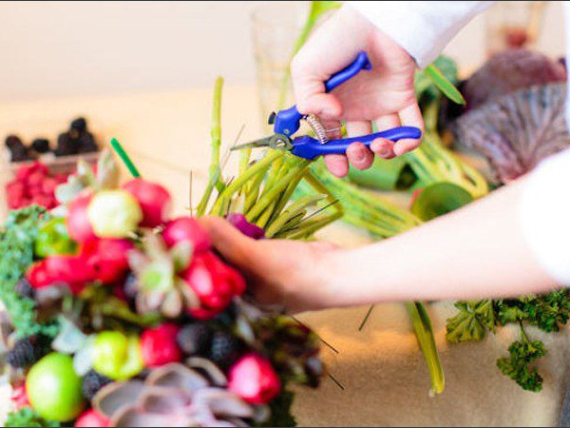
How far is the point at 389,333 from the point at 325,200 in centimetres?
14

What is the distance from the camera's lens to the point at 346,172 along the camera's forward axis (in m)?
0.72

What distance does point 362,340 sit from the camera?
0.64 meters

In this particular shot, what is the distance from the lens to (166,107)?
1.30m

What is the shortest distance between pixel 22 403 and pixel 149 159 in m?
0.66

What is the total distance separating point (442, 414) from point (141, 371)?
32cm

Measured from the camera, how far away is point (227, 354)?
0.45m

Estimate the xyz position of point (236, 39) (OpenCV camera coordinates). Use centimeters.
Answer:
(-9, -33, 152)

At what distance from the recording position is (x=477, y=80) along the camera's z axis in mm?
1235

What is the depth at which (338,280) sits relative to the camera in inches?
20.3

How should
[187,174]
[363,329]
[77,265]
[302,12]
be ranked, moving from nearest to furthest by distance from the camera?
[77,265]
[363,329]
[187,174]
[302,12]

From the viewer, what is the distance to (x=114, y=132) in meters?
1.25

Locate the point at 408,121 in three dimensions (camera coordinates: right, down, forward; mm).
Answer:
(115, -86, 744)

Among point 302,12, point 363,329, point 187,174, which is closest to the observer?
point 363,329

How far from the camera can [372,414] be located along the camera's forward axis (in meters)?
0.65

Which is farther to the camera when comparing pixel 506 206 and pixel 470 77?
pixel 470 77

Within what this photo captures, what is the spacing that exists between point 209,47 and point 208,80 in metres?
0.06

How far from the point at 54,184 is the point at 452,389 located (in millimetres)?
612

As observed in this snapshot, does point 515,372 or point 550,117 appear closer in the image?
point 515,372

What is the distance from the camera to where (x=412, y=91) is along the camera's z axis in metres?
0.74

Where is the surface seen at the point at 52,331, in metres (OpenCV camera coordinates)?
(-0.14, 0.07, 0.47)

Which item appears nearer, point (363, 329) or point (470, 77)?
point (363, 329)

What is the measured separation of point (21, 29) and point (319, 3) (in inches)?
23.7
